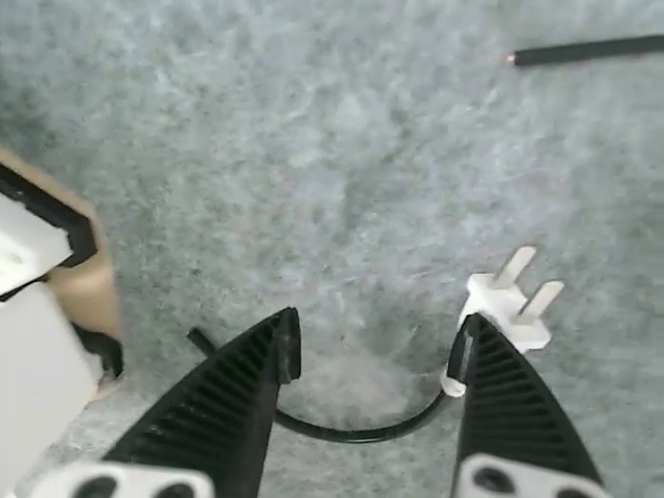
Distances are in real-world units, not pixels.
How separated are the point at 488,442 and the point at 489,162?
6.9 cm

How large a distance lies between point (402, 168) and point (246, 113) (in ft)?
0.15

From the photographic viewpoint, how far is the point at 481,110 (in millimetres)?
116

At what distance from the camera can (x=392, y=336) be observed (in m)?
0.15

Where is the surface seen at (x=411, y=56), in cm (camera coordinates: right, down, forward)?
(1.7, -4.6, 11.3)

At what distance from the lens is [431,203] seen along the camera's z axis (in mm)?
130

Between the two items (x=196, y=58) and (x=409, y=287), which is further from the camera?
(x=409, y=287)

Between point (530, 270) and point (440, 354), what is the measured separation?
4.1 centimetres

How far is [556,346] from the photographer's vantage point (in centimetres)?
14.4

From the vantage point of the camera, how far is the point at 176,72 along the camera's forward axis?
12.6 cm

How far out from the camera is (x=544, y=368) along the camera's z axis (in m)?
0.15

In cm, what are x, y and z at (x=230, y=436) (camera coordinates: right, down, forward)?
(-2.0, 3.4, 8.6)

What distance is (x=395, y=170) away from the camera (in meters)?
0.13

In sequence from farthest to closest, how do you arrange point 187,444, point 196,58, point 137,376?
1. point 137,376
2. point 196,58
3. point 187,444

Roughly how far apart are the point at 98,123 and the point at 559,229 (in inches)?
5.30

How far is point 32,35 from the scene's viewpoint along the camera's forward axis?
12.8 centimetres

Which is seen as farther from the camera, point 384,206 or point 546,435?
point 384,206

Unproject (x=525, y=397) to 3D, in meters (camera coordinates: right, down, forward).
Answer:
(0.037, 0.030, 0.094)

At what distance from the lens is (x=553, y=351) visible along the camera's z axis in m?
0.15

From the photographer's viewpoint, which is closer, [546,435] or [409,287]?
[546,435]

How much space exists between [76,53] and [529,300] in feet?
0.47

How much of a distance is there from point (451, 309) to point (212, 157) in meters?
0.09

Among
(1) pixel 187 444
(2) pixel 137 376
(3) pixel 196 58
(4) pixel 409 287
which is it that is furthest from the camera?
(2) pixel 137 376
